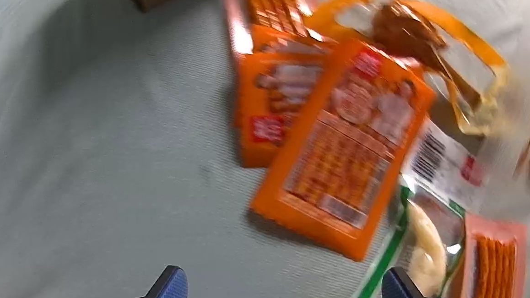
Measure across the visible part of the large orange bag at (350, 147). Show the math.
Real size ≈ 6.1 cm
Opposite edges: (296, 120), (398, 171)
Size in the image = √((398 − 296)² + (171 − 120)²) = 114 px
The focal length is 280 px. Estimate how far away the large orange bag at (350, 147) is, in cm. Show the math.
Distance from the camera = focal length × real size / size in the image = 280 × 6.1 / 114 = 15.0 cm
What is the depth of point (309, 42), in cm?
15.0
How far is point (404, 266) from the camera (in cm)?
13.7
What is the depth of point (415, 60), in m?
0.15
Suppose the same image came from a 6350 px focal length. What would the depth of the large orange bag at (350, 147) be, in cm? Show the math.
Distance from the camera = focal length × real size / size in the image = 6350 × 6.1 / 114 = 339.8 cm
